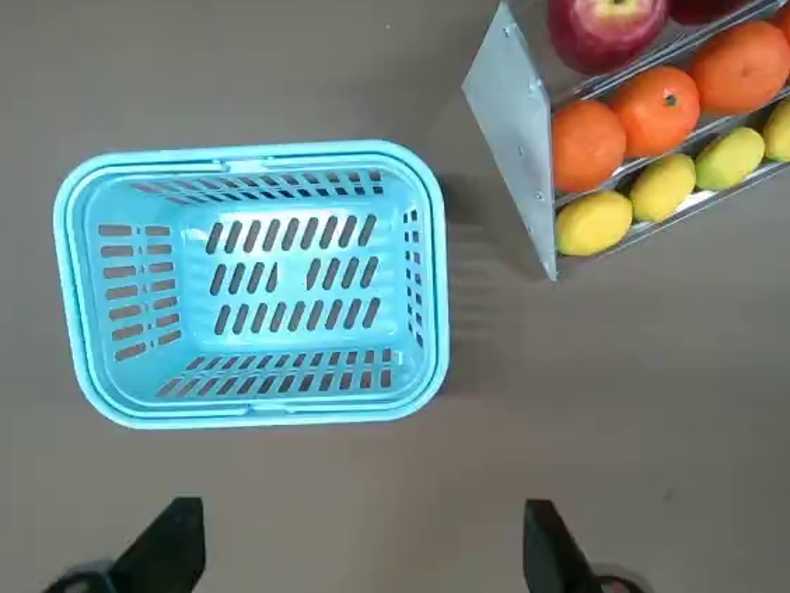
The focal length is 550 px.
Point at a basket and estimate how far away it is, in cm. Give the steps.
Location: (420, 268)
Opposite edges: (63, 293), (446, 278)
Span in pixels = sqrt((446 - 63)^2 + (293 - 278)^2) = 383 px
Real span ≈ 32.0 cm
Depth = focal length * real span / span in pixels = 550 * 32.0 / 383 = 46.0 cm
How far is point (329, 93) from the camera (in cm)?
59.4
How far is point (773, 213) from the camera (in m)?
0.612
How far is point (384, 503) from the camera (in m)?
0.671
